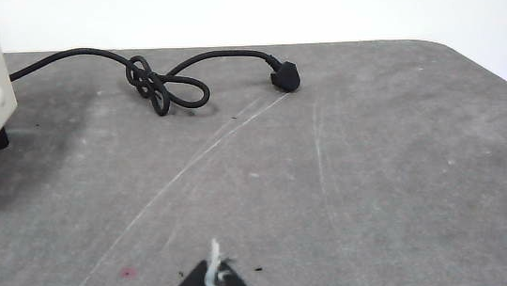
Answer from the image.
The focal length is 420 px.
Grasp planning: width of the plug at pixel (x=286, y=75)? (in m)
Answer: Roughly 0.034 m.
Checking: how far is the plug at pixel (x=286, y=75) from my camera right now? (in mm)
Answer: Roughly 535 mm from the viewpoint.
